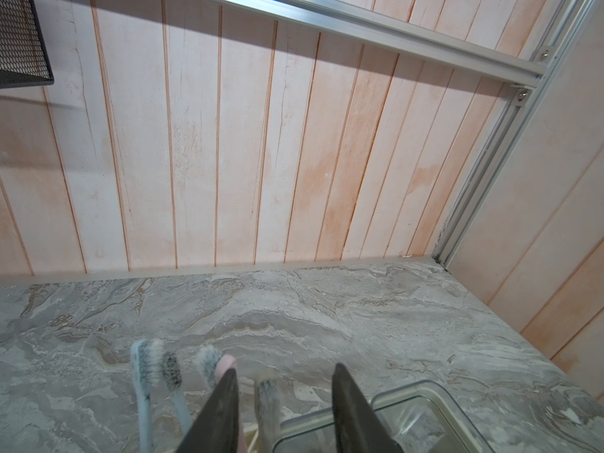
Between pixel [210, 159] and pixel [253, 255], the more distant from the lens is pixel [253, 255].
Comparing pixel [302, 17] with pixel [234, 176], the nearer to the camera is pixel [302, 17].
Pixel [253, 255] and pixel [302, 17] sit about 34.9 cm from each other.
